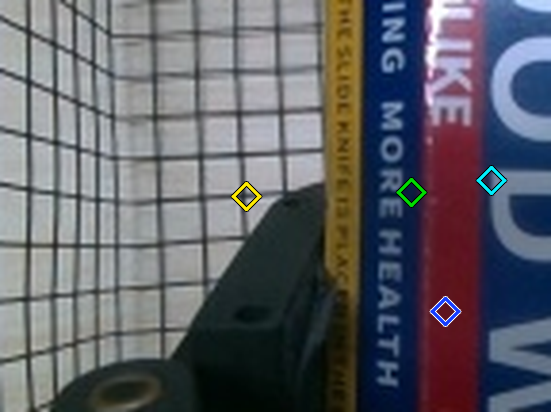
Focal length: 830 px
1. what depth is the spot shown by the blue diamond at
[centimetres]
Approximately 7.4 cm
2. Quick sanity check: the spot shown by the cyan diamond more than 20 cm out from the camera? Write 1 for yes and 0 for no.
0
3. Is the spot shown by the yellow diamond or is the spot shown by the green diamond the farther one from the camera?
The spot shown by the yellow diamond
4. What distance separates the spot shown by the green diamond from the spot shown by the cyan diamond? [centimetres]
Approximately 0.7 cm
